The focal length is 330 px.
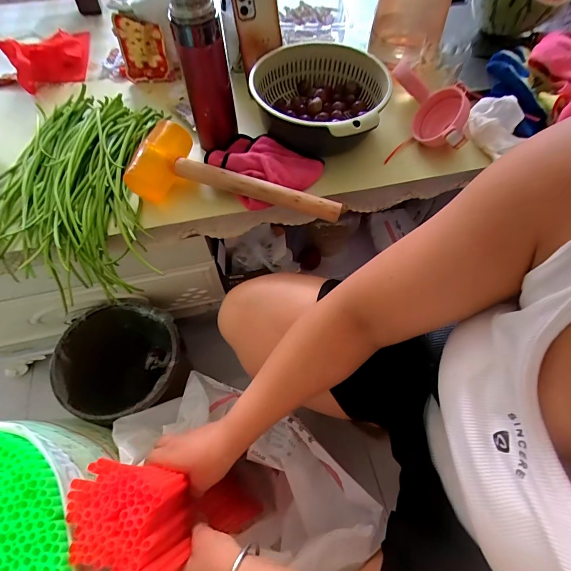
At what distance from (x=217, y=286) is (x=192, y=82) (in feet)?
1.328

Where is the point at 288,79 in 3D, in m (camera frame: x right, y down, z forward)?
(0.006, -0.388, 0.622)

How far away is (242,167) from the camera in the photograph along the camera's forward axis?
496 mm

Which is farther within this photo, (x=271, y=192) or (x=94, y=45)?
(x=94, y=45)

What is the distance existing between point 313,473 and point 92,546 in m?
0.296

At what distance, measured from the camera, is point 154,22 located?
1.934 ft

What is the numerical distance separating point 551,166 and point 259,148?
42.6 centimetres

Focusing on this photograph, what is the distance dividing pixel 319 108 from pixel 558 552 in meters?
0.613

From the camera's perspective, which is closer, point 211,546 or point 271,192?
point 211,546

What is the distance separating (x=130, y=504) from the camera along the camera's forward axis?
1.006 ft

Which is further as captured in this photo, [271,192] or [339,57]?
[339,57]

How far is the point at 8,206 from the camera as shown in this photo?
491 mm

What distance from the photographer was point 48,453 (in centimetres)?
34.3

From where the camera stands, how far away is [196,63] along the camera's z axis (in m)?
0.440

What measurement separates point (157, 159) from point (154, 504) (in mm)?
427

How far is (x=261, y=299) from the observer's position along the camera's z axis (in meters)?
0.450

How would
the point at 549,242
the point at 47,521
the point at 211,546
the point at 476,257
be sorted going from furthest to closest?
1. the point at 211,546
2. the point at 47,521
3. the point at 476,257
4. the point at 549,242

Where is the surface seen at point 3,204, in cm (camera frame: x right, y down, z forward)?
(-42.0, -12.1, 49.3)

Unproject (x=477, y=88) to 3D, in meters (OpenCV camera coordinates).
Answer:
(0.378, -0.388, 0.651)

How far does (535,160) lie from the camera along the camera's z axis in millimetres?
223

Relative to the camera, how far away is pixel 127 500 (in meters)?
0.308

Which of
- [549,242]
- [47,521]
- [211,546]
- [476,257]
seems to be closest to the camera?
[549,242]

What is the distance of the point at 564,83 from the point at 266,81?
524 mm
